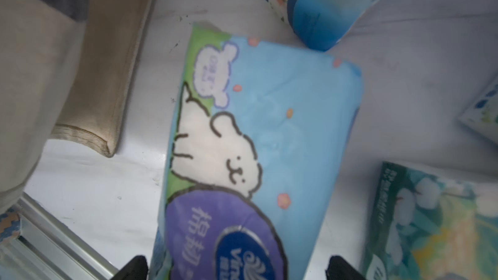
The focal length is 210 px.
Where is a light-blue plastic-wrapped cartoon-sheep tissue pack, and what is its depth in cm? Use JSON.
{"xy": [267, 118], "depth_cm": 6.1}
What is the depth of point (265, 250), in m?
0.06
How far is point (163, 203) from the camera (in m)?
0.07
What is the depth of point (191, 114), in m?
0.07
